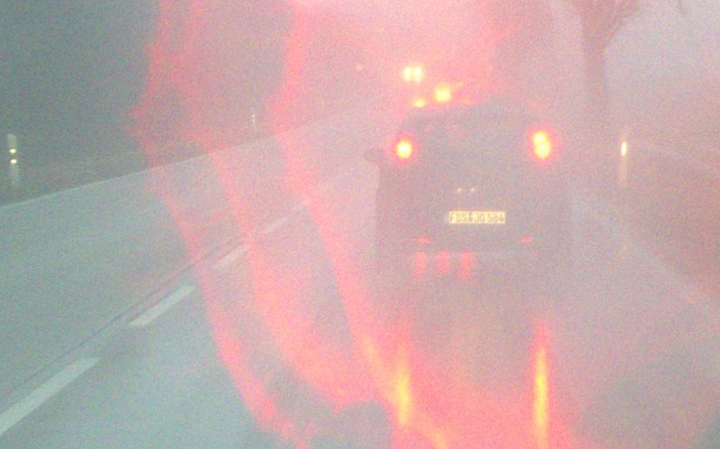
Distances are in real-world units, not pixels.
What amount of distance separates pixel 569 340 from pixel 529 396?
21.7 inches

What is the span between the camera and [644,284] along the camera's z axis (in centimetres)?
2231

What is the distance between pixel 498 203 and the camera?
885 inches

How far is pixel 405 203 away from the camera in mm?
22409

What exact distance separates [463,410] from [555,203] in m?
1.80

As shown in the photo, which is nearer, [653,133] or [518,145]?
[518,145]

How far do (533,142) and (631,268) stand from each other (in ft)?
4.18

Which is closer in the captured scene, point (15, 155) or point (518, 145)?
point (518, 145)

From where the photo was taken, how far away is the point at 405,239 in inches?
884

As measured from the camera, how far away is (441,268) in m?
22.4

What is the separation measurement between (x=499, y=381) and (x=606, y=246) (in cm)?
137

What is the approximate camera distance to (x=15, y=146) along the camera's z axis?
4329cm

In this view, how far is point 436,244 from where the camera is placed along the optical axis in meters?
22.5

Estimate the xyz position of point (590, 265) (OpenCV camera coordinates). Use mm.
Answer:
(1833, 328, 22396)

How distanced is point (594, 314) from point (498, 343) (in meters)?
0.80

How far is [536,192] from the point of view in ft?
74.0

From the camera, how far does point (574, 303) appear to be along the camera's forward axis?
22.5 metres

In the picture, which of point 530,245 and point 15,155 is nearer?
point 530,245

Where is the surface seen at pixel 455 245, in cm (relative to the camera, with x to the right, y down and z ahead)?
(76, 16, 2247)

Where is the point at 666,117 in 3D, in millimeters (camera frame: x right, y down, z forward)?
(4646, -1607, 42436)

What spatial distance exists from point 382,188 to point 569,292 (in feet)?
5.63
